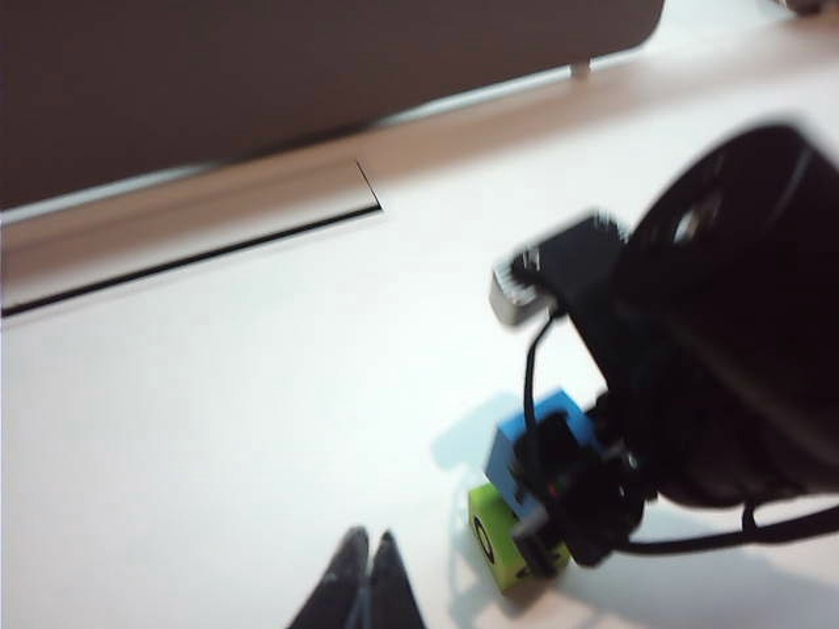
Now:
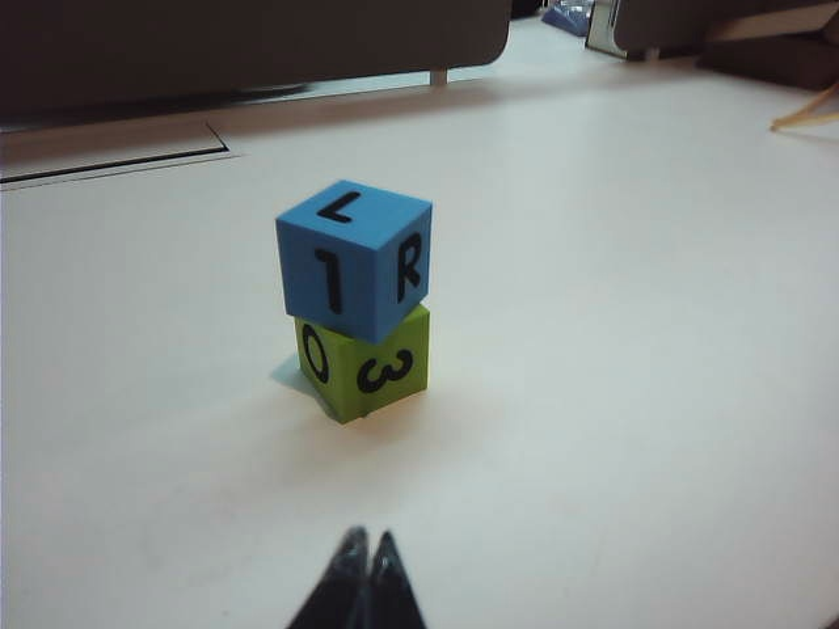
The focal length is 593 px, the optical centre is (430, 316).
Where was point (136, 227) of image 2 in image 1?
[320, 326]
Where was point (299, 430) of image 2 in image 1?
[471, 590]
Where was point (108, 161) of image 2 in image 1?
[281, 226]
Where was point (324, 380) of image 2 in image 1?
[490, 554]
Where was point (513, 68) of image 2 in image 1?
[667, 40]
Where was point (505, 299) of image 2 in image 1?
hidden
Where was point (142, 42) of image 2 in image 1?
[299, 93]
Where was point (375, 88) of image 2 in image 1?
[513, 87]
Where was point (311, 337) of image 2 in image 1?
[482, 526]
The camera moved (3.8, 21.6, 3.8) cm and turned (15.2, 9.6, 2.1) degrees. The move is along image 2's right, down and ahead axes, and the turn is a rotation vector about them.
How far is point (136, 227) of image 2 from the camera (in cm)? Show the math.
Match in image 1: (320, 326)
Lens distortion: small
Corrected for the turn = (320, 326) rotated by (-15.2, -9.6, -2.1) degrees = (209, 499)
Disparity in y = 499 - 227 = 272 px
Pixels from centre = 499 - 316 = 183 px
Depth = (focal length * move down - pixels from centre * move ahead) / disparity = (593 * 21.6 - 183 * 3.8) / 272 = (12808.8 - 695.4) / 272 = 12113.4 / 272 = 44.5 cm
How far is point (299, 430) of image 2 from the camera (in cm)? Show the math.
Match in image 1: (471, 590)
Lens distortion: small
Corrected for the turn = (471, 590) rotated by (-15.2, -9.6, -2.1) degrees = (384, 814)
Disparity in y = 814 - 430 = 384 px
Pixels from centre = 814 - 316 = 498 px
Depth = (focal length * move down - pixels from centre * move ahead) / disparity = (593 * 21.6 - 498 * 3.8) / 384 = (12808.8 - 1892.4) / 384 = 10916.4 / 384 = 28.4 cm
